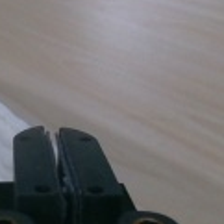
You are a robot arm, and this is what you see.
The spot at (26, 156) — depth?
8.7 cm

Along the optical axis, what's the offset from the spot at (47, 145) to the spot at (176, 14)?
23.7 cm

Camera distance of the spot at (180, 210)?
21.7 cm

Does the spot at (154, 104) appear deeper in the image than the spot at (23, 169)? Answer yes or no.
Yes

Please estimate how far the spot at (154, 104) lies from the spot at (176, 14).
9.7 cm

